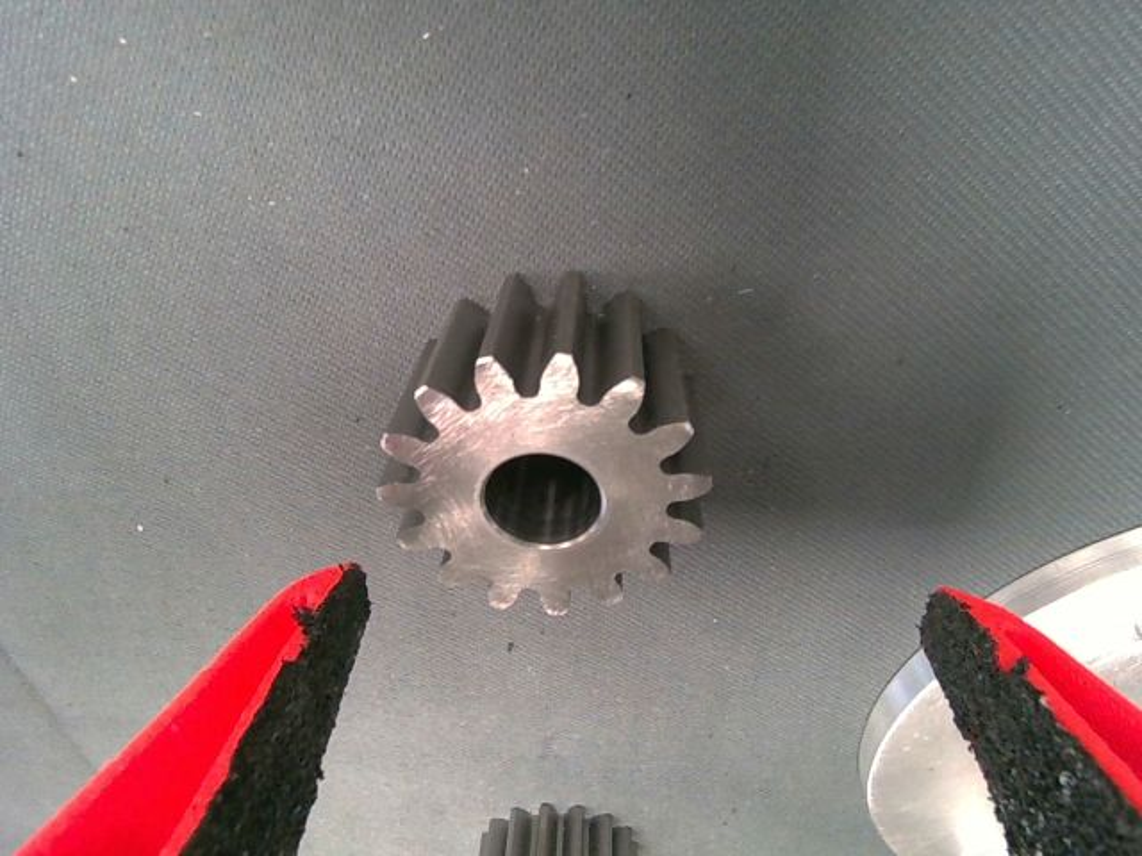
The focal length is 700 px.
Operator: Would you mind estimating how wide the gear at pixel x=541, y=450 is?
Robot: Something like 1.5 inches.
Operator: What distance is the gear at pixel x=541, y=450 from the camera at?
Robot: It's roughly 3.2 inches from the lens.
